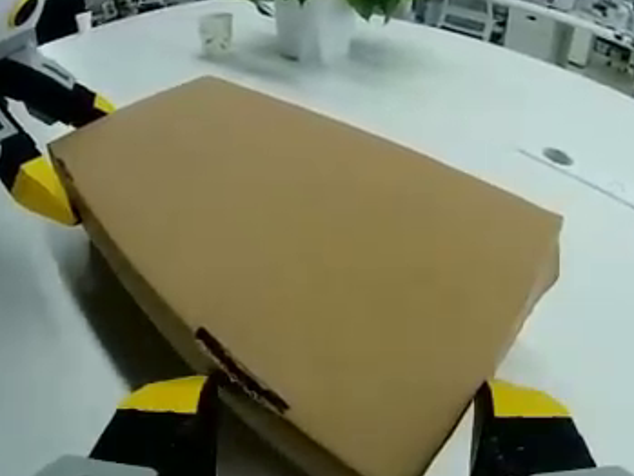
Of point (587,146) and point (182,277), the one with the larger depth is point (587,146).
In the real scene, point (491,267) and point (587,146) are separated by 45.3 cm, point to point.
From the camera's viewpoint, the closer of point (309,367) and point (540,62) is point (309,367).
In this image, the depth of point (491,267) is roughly 13.1 cm.
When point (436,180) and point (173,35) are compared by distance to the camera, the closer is point (436,180).
